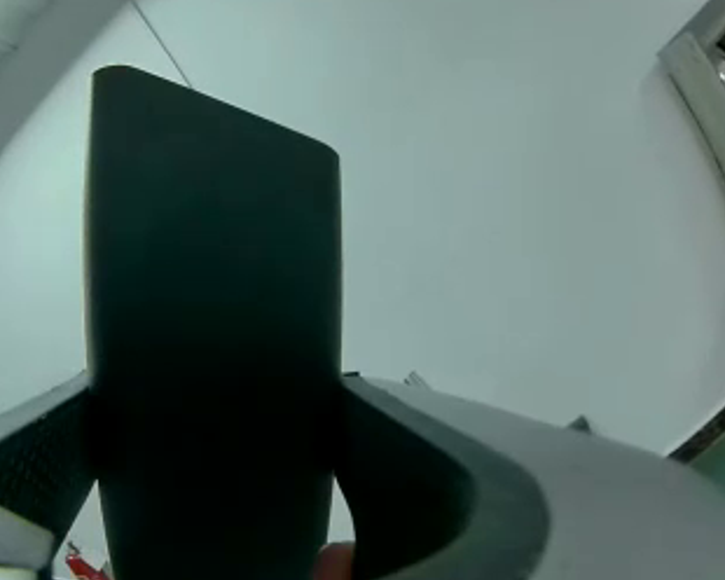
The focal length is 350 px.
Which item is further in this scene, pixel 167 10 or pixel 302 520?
pixel 167 10

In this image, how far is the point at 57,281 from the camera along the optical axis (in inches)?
38.09

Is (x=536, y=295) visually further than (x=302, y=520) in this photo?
Yes

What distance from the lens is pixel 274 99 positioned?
820 mm

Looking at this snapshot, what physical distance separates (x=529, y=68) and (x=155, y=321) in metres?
1.01

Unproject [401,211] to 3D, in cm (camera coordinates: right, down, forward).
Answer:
(9.7, -18.4, 87.7)

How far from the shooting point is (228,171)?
0.09m

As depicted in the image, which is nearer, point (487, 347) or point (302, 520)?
point (302, 520)

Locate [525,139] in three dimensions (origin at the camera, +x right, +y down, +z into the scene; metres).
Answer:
(0.409, -0.332, 0.832)

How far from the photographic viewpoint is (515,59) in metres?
0.79

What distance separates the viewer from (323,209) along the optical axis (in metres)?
0.11

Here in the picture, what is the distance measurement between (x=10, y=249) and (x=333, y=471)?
160.8 centimetres

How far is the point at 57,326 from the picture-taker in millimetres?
1005

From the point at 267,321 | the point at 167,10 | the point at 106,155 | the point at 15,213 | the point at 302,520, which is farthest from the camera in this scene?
the point at 15,213

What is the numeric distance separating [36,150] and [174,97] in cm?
144.8

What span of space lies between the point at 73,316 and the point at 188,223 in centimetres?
131.6

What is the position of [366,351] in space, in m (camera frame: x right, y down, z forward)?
(0.011, 0.156, 0.955)

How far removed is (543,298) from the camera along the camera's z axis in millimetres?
910

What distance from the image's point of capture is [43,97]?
2.667 ft

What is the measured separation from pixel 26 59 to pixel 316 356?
171.0 centimetres

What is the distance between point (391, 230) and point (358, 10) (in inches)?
22.78

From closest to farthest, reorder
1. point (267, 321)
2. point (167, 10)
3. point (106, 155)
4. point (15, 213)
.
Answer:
1. point (106, 155)
2. point (267, 321)
3. point (167, 10)
4. point (15, 213)

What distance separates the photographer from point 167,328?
3.43 inches
